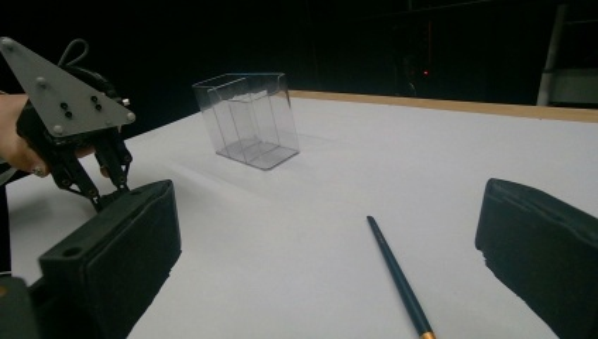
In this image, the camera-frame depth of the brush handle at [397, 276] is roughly 19.3 centimetres.
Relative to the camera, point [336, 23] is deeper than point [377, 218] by 124.6 centimetres.
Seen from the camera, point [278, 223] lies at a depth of 27.4 centimetres.
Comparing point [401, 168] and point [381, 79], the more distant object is point [381, 79].
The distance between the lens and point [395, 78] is 166.1 centimetres.
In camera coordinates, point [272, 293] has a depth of 20.6 centimetres.
